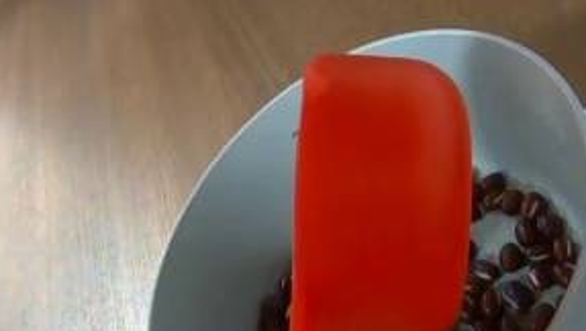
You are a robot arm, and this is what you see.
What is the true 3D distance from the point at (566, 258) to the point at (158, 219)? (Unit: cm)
It comes to 25.3 cm.
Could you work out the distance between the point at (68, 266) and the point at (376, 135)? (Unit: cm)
Around 34.2 cm, point to point.
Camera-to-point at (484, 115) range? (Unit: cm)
Around 17.7 cm.
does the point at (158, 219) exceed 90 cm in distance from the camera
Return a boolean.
false
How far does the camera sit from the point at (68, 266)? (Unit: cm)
It's 40.1 cm away.
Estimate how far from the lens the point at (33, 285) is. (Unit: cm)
I'd estimate 41.6 cm.
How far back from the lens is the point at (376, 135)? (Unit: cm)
Somewhere near 10.1 cm.
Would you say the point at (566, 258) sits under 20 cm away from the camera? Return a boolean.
true
